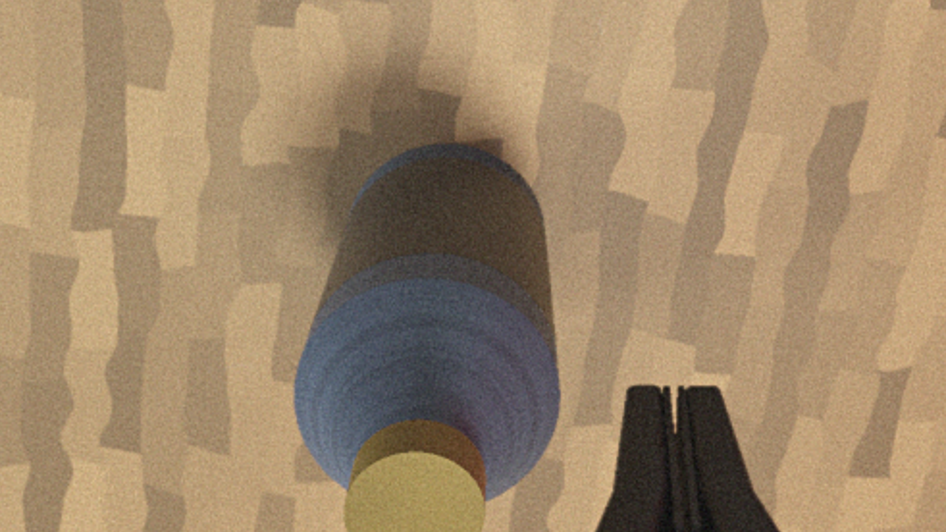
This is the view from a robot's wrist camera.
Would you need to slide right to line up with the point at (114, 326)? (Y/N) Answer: N
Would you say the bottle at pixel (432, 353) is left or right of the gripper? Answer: The bottle at pixel (432, 353)? left.
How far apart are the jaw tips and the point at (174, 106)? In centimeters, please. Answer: Distance is 27.7 centimeters.
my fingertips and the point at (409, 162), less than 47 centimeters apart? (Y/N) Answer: Y
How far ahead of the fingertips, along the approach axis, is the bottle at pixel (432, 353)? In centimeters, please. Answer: 10.8 centimeters forward.
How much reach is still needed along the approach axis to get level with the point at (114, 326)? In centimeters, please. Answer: Around 21.6 centimeters forward.
